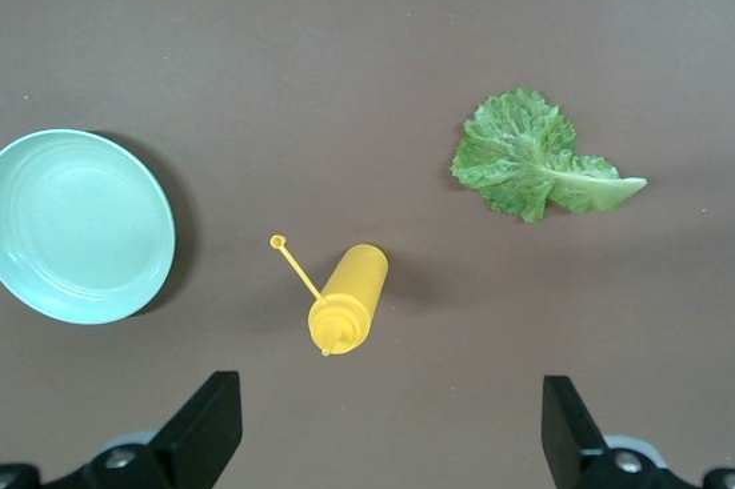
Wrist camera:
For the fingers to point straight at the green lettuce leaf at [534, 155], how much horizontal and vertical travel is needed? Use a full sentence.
In the plane normal to the approach direction, the tool must move to align with the green lettuce leaf at [534, 155] by 0.111 metres right and 0.064 metres up.
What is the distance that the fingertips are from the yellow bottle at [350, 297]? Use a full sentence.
The yellow bottle at [350, 297] sits 0.235 metres from the gripper's fingertips.
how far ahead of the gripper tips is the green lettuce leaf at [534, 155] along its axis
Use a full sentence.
Along the gripper's pointing direction, the green lettuce leaf at [534, 155] lies ahead of the fingertips by 0.327 metres.
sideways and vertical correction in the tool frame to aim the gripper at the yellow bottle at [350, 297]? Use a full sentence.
To line the gripper up with the yellow bottle at [350, 297] in its own frame, it should move 0.048 metres left and 0.042 metres down.
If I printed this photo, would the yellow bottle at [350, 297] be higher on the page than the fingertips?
Yes.
